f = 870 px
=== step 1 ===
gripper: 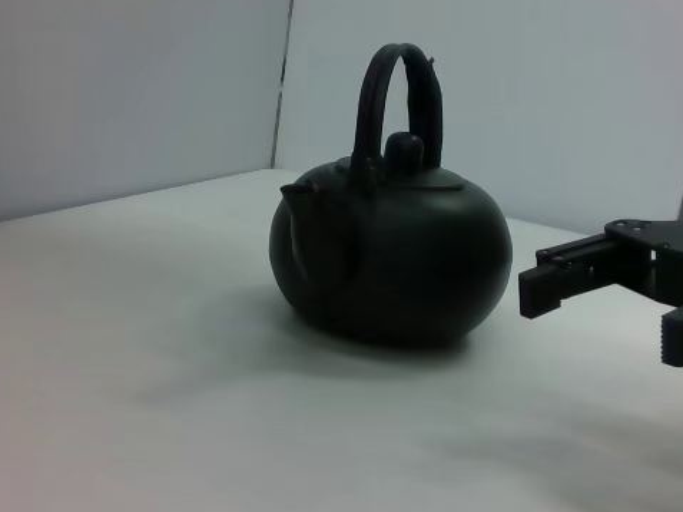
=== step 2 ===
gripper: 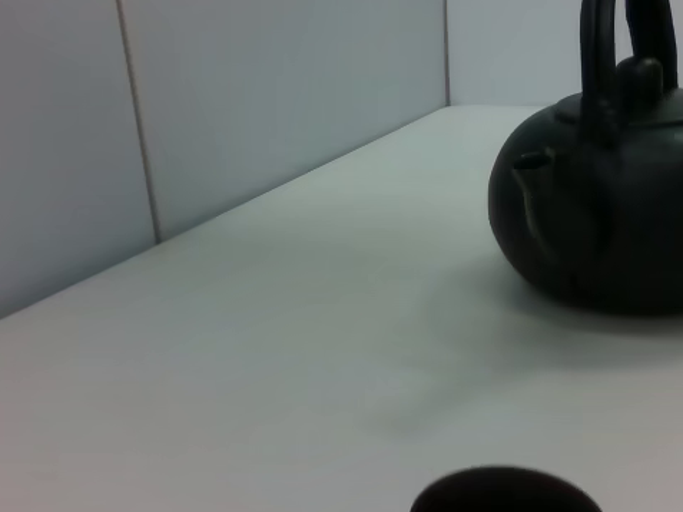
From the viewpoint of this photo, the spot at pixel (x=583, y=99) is 38 cm away.
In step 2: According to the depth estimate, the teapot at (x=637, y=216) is 37 cm from the camera.
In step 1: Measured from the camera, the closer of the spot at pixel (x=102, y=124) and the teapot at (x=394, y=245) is the teapot at (x=394, y=245).
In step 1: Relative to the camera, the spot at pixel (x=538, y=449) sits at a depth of 38 cm.
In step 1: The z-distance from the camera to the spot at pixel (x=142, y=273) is 53 cm.
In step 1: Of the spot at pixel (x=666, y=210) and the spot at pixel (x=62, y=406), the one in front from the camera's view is the spot at pixel (x=62, y=406).
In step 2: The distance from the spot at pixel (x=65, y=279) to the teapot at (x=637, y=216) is 31 cm.
